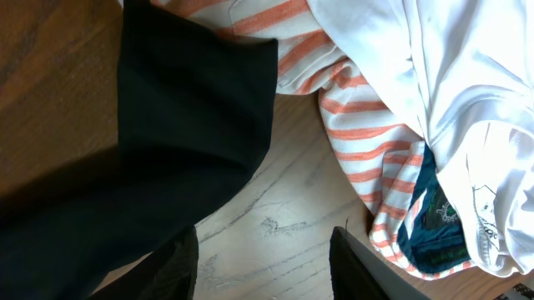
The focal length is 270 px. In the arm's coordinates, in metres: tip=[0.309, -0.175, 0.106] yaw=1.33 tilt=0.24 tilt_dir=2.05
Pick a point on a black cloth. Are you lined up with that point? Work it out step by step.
Black cloth: at (197, 80)
Where the gripper would land: (237, 157)
Offset right in the picture ≈ -0.025 m
Offset up in the picture ≈ 0.055 m
Picture right, in the arm's axes = (cos(yaw), sin(yaw)) = (cos(1.33), sin(1.33)) = (0.238, 0.971)
Picture up, in the arm's axes = (-sin(yaw), cos(yaw)) = (-0.971, 0.238)
Move = offset right · picture right + offset up · picture up = -0.025 · (0.238, 0.971) + 0.055 · (-0.971, 0.238) = (-0.059, -0.011) m
Target = tip + move = (0.309, -0.175) + (-0.059, -0.011) = (0.250, -0.186) m
Length of the move = √((-0.059)² + (-0.011)²) = 0.060 m
Lined up (within 0.02 m)? 0.060 ≥ 0.02, so no
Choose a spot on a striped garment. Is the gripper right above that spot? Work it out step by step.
Striped garment: at (377, 146)
Where the gripper would land: (237, 157)
Offset right in the picture ≈ 0.110 m
Offset up in the picture ≈ 0.004 m
Picture right, in the arm's axes = (cos(yaw), sin(yaw)) = (cos(1.33), sin(1.33)) = (0.238, 0.971)
Picture up, in the arm's axes = (-sin(yaw), cos(yaw)) = (-0.971, 0.238)
Move = offset right · picture right + offset up · picture up = 0.110 · (0.238, 0.971) + 0.004 · (-0.971, 0.238) = (0.022, 0.108) m
Target = tip + move = (0.309, -0.175) + (0.022, 0.108) = (0.331, -0.067) m
Length of the move = √(0.022² + 0.108²) = 0.110 m
Lined up (within 0.02 m)? 0.110 ≥ 0.02, so no
